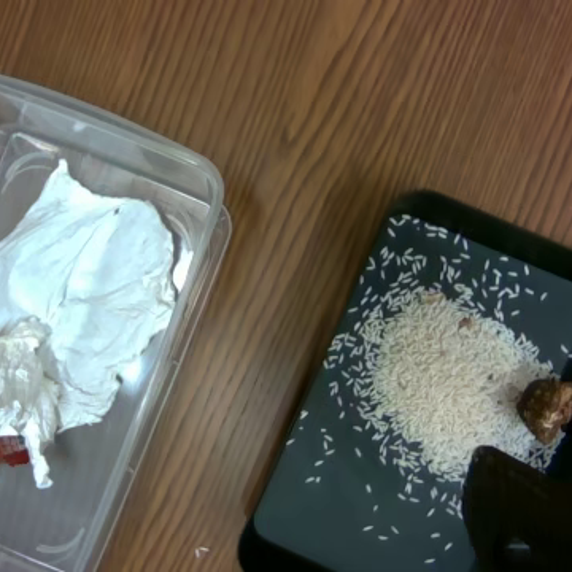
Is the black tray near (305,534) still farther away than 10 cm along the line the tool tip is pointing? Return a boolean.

True

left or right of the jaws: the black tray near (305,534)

right

